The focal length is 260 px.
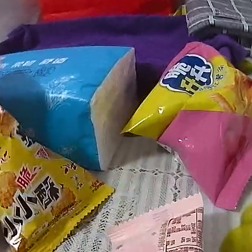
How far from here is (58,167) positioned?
14.5 cm

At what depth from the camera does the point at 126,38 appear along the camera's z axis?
39.6 cm

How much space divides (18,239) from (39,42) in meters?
0.389

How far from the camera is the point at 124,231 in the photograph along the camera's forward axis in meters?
0.115

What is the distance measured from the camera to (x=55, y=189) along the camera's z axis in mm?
138

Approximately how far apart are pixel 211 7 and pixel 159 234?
0.330 meters

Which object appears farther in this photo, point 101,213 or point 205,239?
point 101,213

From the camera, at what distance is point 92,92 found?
151mm

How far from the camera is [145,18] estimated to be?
0.394 m

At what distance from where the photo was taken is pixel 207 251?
0.390 ft

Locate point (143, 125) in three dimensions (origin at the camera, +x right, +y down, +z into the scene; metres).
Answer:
(0.010, -0.001, 0.158)

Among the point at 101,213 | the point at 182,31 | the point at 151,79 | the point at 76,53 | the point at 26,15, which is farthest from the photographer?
the point at 26,15

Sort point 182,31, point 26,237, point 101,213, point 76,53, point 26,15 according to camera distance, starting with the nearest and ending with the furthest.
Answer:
1. point 26,237
2. point 101,213
3. point 76,53
4. point 182,31
5. point 26,15

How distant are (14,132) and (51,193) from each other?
0.127 feet

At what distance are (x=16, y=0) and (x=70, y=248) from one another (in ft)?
1.532

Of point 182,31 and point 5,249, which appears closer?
point 5,249

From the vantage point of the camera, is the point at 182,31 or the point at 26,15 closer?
the point at 182,31

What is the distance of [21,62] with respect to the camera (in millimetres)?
201

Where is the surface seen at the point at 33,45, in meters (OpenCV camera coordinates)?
(-0.159, -0.148, 0.427)

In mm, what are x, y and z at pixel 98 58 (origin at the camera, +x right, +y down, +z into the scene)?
(-20, -50, 185)

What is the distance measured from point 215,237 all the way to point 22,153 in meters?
0.111

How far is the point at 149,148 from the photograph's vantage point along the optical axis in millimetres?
190

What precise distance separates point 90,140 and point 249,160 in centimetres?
9.8
